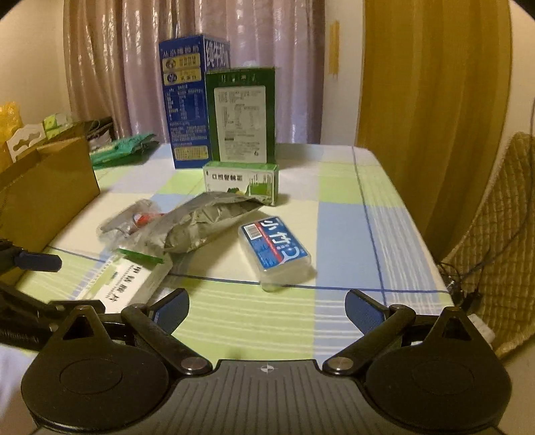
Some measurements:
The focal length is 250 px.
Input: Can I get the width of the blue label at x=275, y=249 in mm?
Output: 45 millimeters
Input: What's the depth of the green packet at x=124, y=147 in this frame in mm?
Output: 500 millimeters
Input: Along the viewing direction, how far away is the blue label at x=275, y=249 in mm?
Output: 244 millimeters
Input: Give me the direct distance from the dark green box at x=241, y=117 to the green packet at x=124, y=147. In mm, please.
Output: 311 millimeters
